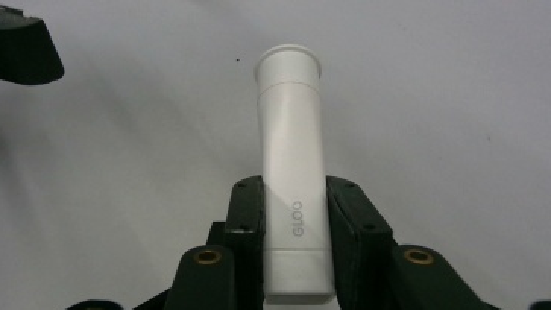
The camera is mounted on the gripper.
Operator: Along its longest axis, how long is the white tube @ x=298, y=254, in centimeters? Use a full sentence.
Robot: The actual length of the white tube @ x=298, y=254 is close to 7.3 cm.
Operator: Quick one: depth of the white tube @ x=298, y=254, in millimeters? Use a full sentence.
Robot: In this image, the depth of the white tube @ x=298, y=254 is roughly 79 mm.
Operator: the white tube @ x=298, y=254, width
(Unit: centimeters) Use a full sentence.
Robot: The white tube @ x=298, y=254 has a width of 1.6 cm.
